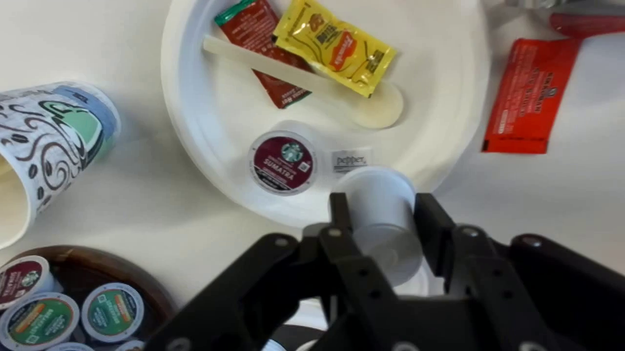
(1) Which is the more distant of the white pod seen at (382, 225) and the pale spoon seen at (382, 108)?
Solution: It would be the pale spoon.
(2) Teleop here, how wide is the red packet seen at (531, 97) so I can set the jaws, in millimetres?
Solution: Around 48mm across.
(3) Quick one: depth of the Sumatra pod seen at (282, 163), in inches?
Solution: About 9.7in from the camera.
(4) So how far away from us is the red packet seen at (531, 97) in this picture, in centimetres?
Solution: Around 26.2cm.
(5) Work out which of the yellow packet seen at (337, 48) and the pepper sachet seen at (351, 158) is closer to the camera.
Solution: It looks like the yellow packet is nearer.
